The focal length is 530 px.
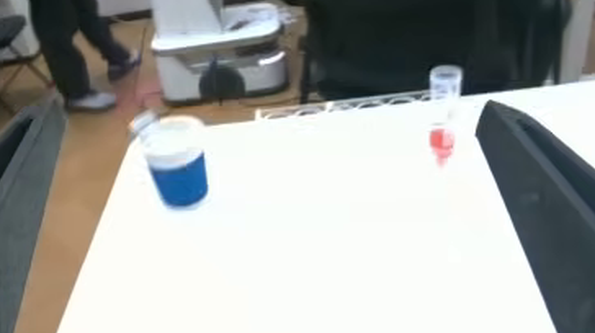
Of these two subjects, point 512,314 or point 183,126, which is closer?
point 512,314

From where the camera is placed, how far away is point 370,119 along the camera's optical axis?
735 millimetres

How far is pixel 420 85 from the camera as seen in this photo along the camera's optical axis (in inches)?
49.69

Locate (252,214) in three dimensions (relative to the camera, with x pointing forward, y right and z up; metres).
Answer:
(0.602, -0.053, -0.054)

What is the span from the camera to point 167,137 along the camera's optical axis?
23.66 inches

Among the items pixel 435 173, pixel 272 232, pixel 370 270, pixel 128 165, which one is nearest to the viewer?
pixel 370 270

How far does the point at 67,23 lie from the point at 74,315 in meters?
1.941

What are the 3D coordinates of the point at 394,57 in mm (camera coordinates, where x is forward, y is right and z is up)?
(1212, 215, 246)

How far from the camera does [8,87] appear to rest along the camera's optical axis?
8.761ft

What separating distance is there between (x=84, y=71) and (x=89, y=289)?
1995mm

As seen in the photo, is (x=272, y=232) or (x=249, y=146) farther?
(x=249, y=146)

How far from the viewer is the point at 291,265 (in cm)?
53.6

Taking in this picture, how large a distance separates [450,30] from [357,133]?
532 millimetres

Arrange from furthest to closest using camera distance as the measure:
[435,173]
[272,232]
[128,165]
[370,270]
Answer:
[128,165], [435,173], [272,232], [370,270]

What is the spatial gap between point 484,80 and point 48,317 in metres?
1.269

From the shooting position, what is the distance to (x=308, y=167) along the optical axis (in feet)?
2.162

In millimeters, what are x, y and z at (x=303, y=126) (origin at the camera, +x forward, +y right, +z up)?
(741, 6, 56)

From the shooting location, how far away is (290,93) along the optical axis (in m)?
2.354

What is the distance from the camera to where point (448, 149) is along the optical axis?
620 millimetres

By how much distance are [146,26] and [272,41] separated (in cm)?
139.8

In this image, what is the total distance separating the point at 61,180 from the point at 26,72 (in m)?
1.227

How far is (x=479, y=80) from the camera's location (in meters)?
1.213

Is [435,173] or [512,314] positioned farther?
[435,173]
